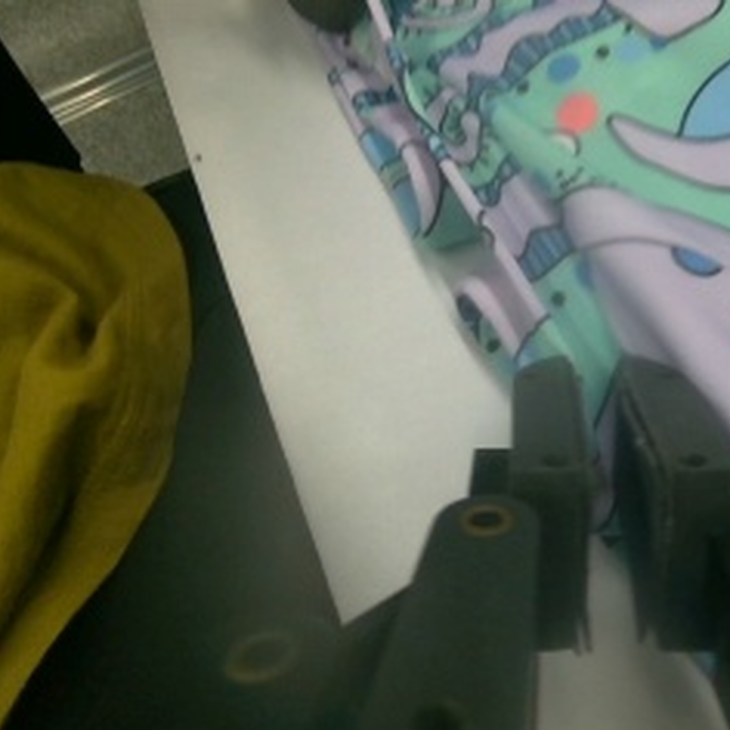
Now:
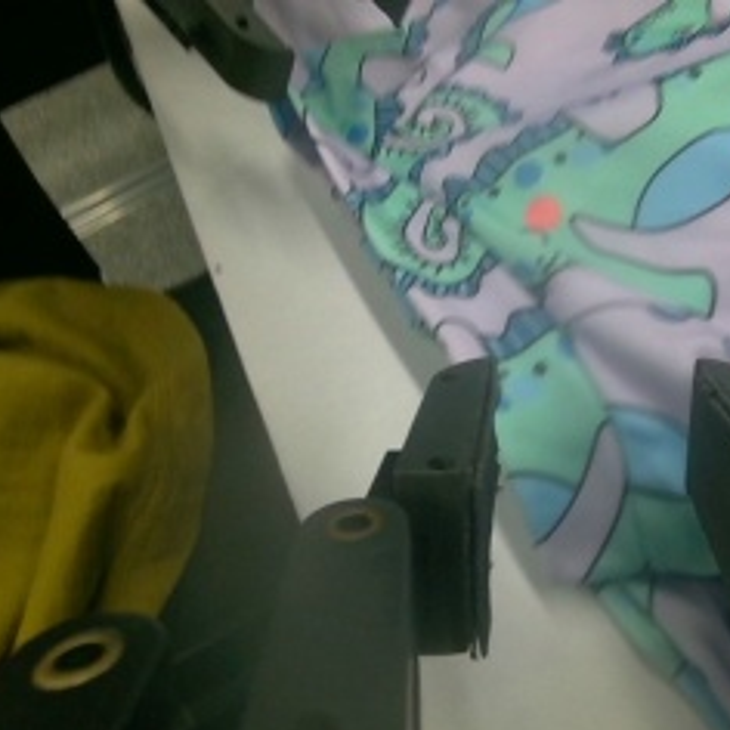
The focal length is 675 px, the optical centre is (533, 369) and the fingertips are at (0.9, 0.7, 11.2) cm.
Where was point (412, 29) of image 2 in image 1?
out of view
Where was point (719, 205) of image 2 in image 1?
out of view
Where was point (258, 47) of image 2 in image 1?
out of view
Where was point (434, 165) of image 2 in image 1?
[459, 62]
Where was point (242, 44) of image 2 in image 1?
out of view
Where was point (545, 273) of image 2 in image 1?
[564, 190]
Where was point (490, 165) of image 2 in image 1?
[521, 58]
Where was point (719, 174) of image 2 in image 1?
out of view
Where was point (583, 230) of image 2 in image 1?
[620, 134]
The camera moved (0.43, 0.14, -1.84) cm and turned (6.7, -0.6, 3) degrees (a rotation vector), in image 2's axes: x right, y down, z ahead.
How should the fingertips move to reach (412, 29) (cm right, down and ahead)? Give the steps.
Same point in image 1: out of view, so can't triangulate
Depth ≈ 21.5 cm
Right of the camera = (x − centre x) × depth ÷ focal length = (412 − 533) × 21.5 ÷ 675 = -3.9 cm
Down from the camera = (y − centre y) × depth ÷ focal length = (29 − 369) × 21.5 ÷ 675 = -10.8 cm
From the fingertips = (right, down, depth) − fingertips = (-3.9, -10.8, 21.5) − (0.9, 0.7, 11.2) = (-4.8, -11.5, 10.3) cm
Would the fingertips close on that exact spot? no
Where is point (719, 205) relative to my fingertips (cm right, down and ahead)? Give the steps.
Same point in image 1: out of view, so can't triangulate
Depth ≈ 14.6 cm
Right of the camera = (x − centre x) × depth ÷ focal length = (719 − 533) × 14.6 ÷ 675 = 4.0 cm
Down from the camera = (y − centre y) × depth ÷ focal length = (205 − 369) × 14.6 ÷ 675 = -3.5 cm
From the fingertips = (right, down, depth) − fingertips = (4.0, -3.5, 14.6) − (0.9, 0.7, 11.2) = (3.1, -4.2, 3.4) cm
Would the fingertips close on that exact spot? no
